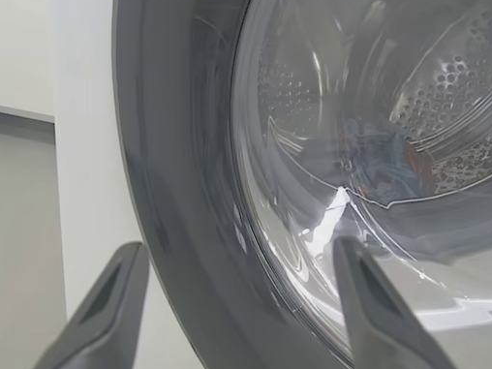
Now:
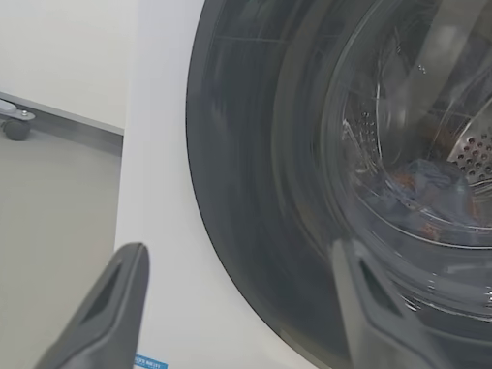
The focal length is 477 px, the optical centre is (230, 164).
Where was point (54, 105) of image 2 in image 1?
out of view
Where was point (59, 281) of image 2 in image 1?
[19, 277]
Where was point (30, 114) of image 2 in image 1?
out of view
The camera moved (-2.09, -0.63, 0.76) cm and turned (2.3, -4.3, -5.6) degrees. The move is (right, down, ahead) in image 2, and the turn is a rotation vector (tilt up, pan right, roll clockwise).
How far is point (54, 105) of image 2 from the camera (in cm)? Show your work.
Same point in image 1: out of view, so can't triangulate
Depth by eye ≈ 105.5 cm
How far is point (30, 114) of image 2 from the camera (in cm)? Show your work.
Same point in image 1: out of view, so can't triangulate
Depth by eye ≈ 105.1 cm
